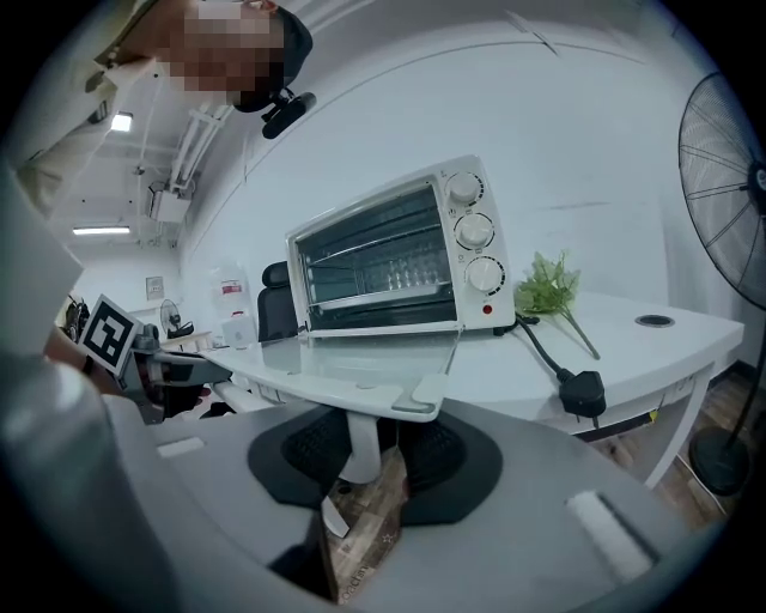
The true width of the white toaster oven near (395, 258) is 0.241m.
